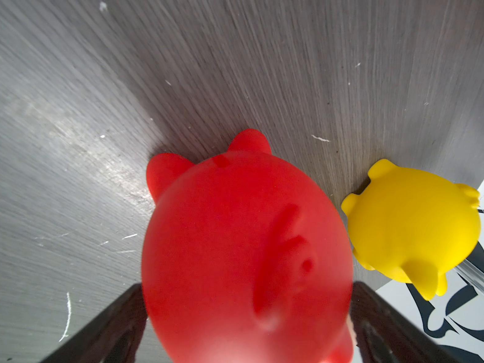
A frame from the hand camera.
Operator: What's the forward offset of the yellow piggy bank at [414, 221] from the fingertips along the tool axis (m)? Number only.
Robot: 0.086
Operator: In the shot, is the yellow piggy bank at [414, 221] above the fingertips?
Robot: yes
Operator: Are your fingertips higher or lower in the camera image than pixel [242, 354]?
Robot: higher
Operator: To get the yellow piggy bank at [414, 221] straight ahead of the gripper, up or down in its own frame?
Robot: down
